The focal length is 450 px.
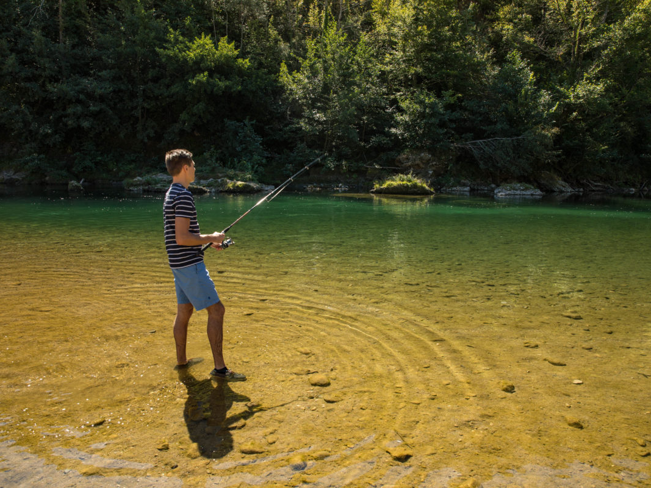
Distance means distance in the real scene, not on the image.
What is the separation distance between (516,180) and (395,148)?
28.7 feet

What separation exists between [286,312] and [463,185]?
1099 inches

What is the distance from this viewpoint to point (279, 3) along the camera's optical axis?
41.3 m

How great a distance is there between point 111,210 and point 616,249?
1575cm

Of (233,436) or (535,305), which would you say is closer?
(233,436)

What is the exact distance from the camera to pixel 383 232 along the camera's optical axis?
11.9m

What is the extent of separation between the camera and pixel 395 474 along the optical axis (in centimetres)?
255

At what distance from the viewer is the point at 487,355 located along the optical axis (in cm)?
415

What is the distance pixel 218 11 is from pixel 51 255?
118 feet

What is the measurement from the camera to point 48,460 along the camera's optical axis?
262 centimetres

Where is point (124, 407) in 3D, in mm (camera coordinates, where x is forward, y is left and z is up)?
(3217, 1427, -1158)

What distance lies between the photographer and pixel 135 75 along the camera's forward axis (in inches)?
1296

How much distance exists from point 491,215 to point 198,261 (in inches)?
572

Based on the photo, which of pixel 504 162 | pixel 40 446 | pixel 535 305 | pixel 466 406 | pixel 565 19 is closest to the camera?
pixel 40 446

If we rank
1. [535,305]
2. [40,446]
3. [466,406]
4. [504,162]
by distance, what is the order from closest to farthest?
[40,446] < [466,406] < [535,305] < [504,162]

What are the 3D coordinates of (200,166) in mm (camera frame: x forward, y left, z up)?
(30545, 8434, 5213)

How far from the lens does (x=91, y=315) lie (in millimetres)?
5129

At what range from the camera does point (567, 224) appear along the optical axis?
14.3m

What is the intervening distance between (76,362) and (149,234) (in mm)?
7294

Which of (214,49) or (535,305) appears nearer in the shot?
(535,305)

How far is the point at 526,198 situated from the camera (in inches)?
1004

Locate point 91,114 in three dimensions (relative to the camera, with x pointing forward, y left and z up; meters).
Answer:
(31.70, 16.35, 9.05)
